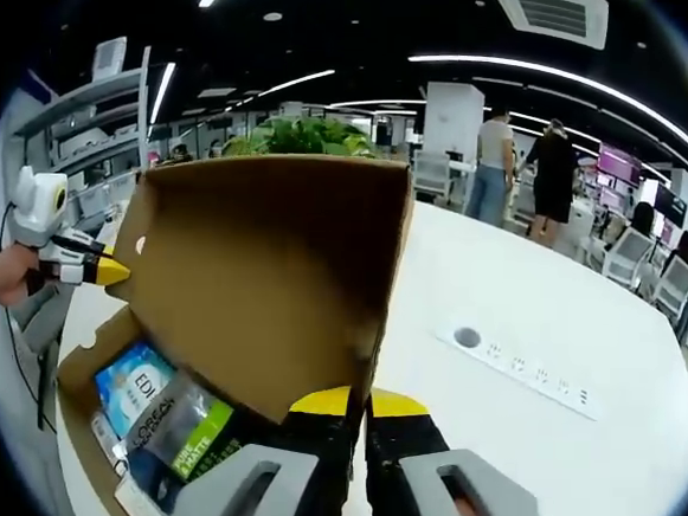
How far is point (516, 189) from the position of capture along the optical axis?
7.467ft

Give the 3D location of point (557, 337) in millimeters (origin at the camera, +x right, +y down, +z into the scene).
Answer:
(358, 130, 292)

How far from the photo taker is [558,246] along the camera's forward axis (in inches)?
76.03

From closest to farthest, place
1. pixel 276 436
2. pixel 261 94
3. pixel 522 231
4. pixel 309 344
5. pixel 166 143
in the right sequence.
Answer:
pixel 276 436
pixel 309 344
pixel 522 231
pixel 166 143
pixel 261 94

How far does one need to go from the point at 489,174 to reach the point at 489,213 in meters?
0.398

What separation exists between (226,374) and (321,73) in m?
5.807

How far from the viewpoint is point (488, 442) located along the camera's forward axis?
0.174m

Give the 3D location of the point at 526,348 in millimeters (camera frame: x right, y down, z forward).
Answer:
(271, 132, 284)

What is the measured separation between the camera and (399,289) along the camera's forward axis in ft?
1.390

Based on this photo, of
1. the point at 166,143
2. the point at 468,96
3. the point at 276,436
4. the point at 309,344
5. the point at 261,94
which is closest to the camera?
the point at 276,436

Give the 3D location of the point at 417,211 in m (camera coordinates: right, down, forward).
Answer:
(0.256, -0.166, 0.844)

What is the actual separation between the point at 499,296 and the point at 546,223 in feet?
7.528

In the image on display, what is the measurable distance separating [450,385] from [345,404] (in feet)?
0.729

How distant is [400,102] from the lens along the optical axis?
16.485ft

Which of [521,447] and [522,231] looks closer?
[521,447]

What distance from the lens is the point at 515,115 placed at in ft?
13.836

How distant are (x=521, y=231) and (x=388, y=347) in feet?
9.332

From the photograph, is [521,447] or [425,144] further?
[425,144]

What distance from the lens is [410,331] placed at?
1.085ft

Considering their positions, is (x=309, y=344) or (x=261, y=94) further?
(x=261, y=94)

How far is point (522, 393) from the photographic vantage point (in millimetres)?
219

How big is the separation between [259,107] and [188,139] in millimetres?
1903

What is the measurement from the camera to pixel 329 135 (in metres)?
0.484
